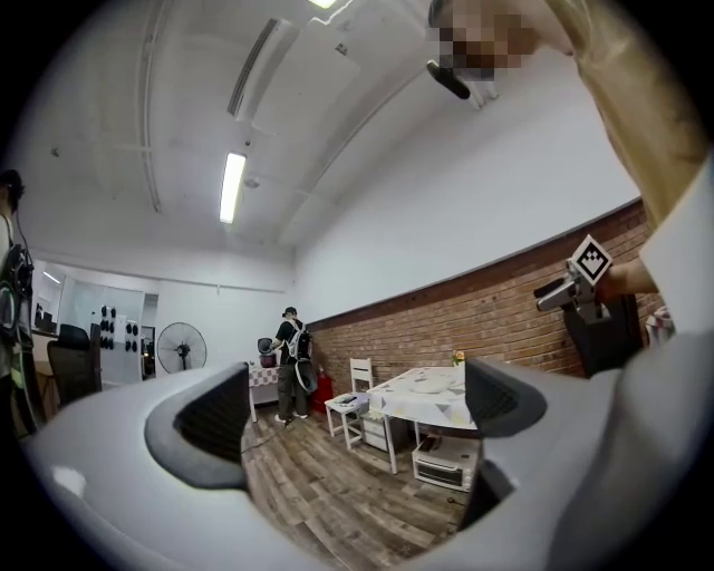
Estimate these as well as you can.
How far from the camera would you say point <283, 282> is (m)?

Point <283, 282> sits about 3.16 m away.

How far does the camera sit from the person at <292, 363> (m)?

Its depth is about 2.08 m.

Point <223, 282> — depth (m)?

It's roughly 2.40 m from the lens.

